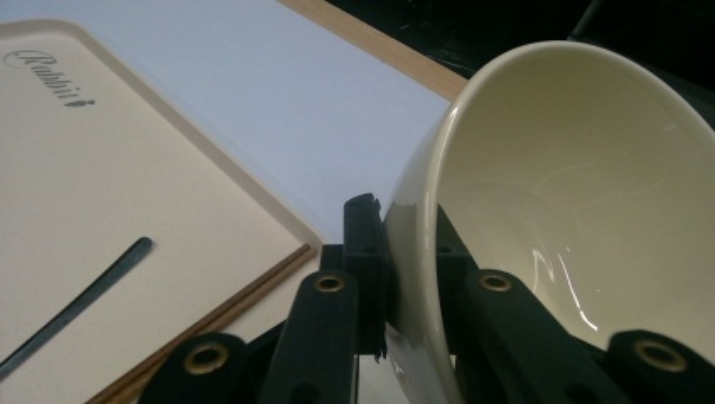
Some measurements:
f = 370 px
1. Of the surface at 415,229 and the surface at 149,249, which has the smaller depth?
The surface at 415,229.
2. Determine whether the surface at 280,186 is positioned at a distance of less than 20cm from the camera.
No.
3. What's the camera depth reading for the surface at 107,261?
20.9cm.
